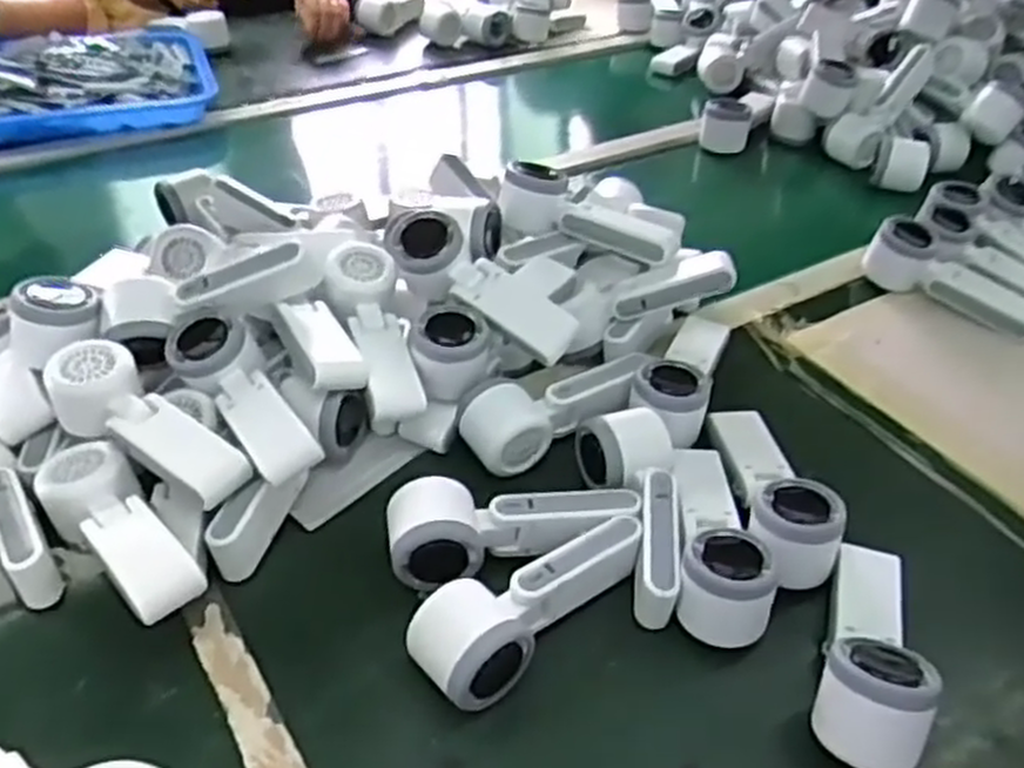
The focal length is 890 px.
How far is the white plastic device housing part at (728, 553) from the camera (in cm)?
59.7
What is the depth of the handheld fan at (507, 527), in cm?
59.7
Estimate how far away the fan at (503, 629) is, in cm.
54.9
